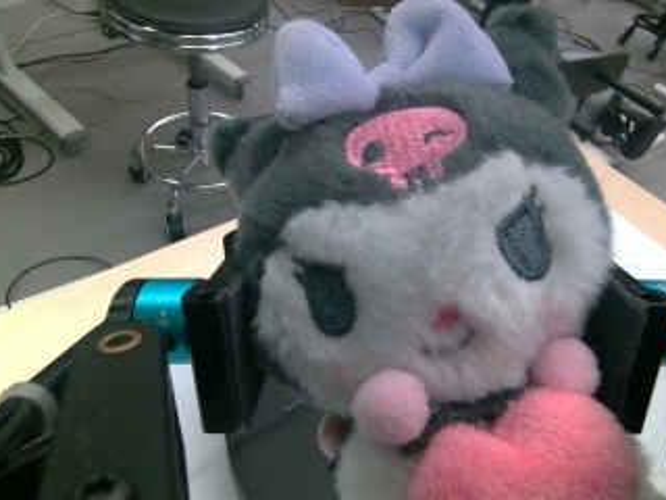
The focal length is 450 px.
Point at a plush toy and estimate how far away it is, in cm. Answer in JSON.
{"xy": [423, 242], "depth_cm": 6.9}
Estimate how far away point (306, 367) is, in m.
0.08
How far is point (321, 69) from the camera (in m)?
0.08
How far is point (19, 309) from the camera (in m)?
0.31
